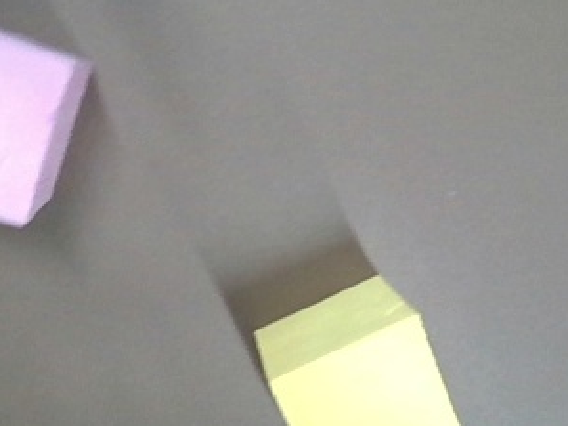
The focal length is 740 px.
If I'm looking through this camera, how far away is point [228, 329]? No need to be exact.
34cm

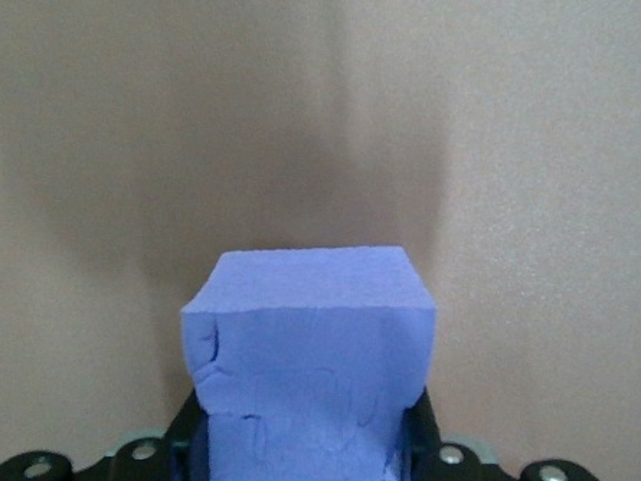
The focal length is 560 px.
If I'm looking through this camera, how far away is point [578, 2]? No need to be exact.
15cm

